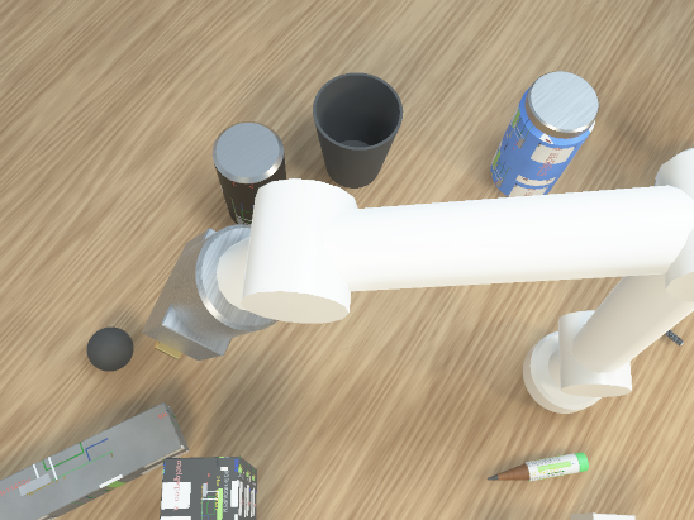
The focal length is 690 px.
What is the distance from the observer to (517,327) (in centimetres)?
71.9

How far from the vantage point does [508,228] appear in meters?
0.350

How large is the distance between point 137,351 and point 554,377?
41.0 cm

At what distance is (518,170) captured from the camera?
713mm

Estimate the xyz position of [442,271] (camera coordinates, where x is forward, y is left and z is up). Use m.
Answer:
(0.360, -0.050, -0.006)

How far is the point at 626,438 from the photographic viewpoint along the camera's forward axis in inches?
26.88

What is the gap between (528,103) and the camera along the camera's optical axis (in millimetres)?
644

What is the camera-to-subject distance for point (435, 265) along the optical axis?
359 mm

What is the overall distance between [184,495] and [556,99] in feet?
1.546

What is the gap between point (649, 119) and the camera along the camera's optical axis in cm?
81.6

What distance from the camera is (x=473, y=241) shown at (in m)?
0.352

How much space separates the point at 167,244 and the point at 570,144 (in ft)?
1.383

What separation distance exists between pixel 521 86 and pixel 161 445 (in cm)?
56.7

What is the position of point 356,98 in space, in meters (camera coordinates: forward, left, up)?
(0.723, -0.010, 0.170)

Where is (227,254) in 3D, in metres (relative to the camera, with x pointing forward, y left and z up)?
(0.431, 0.074, 0.003)

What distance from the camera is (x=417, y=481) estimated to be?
0.662 metres
